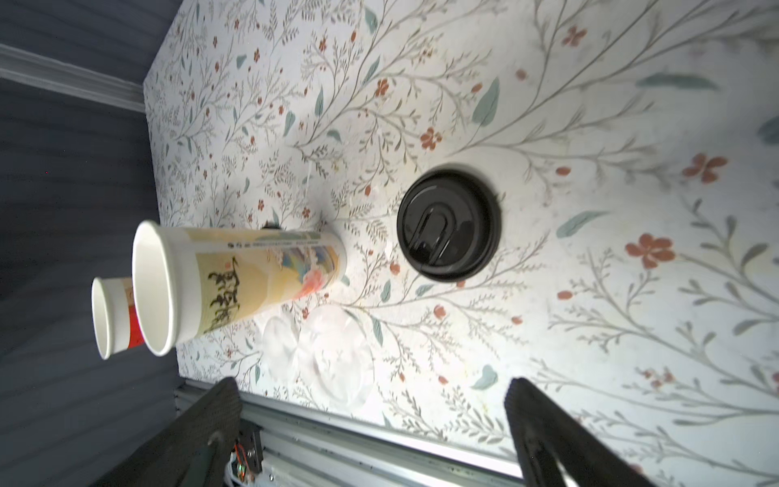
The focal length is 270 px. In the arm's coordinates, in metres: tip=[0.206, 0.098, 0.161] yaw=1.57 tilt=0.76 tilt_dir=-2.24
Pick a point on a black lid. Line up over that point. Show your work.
Black lid: pixel (450, 212)
Where the gripper would land: (494, 304)
Error right in the image ≈ -0.029 m
Error up in the image ≈ 0.069 m
Image right, in the arm's axes = (cos(yaw), sin(yaw)) = (cos(1.57), sin(1.57)) = (0.001, 1.000)
Image up, in the arm's axes = (-sin(yaw), cos(yaw)) = (-1.000, 0.001)
Move = error right × image right + error up × image up = -0.029 × (0.001, 1.000) + 0.069 × (-1.000, 0.001) = (-0.069, -0.029) m
New position = tip + move = (0.206, 0.098) + (-0.069, -0.029) = (0.137, 0.069) m
Length of the move = √((-0.069)² + (-0.029)²) = 0.075 m
Lined up before the move (within 0.02 m)? 0.075 ≥ 0.02, so no
